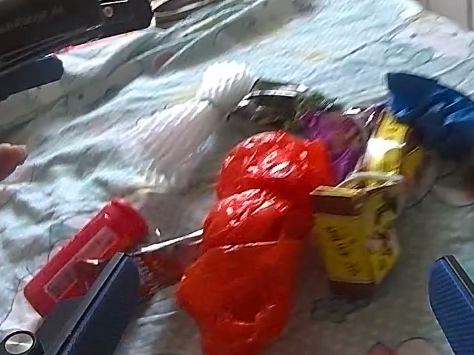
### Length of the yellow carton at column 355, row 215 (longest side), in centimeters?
6.2cm

